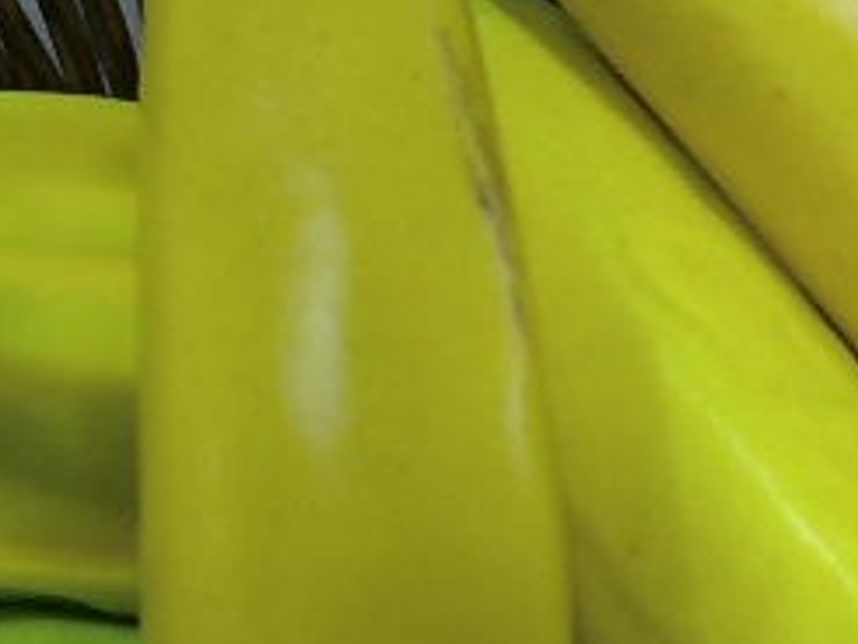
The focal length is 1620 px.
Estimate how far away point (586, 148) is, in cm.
18.3
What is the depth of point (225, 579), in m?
0.132
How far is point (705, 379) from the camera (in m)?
0.159
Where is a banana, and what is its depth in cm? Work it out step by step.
Location: (355, 596)
Opposite edges: (143, 432), (538, 420)
Span in pixels = √((538 − 143)² + (432 − 420)²) = 395 px
Real span ≈ 3.5 cm
Distance = focal length × real span ÷ span in pixels = 1620 × 3.5 ÷ 395 = 14.4 cm
